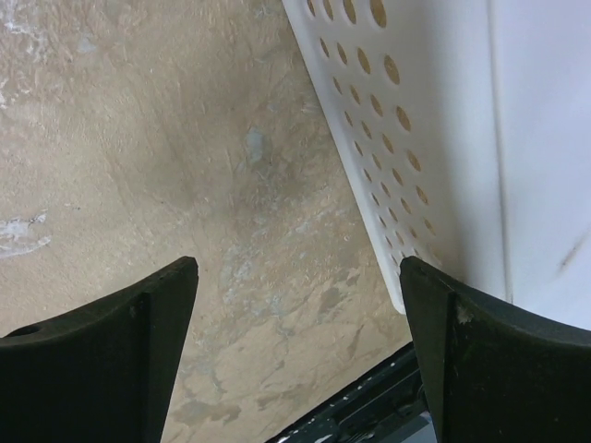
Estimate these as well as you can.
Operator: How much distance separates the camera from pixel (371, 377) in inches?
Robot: 11.4
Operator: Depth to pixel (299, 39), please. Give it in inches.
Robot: 5.4
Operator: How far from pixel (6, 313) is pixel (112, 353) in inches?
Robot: 5.0
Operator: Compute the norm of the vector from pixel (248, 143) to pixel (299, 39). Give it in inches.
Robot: 1.8
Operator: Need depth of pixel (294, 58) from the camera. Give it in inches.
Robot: 5.7
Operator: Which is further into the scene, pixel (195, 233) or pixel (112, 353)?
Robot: pixel (195, 233)
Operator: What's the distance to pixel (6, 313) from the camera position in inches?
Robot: 6.6
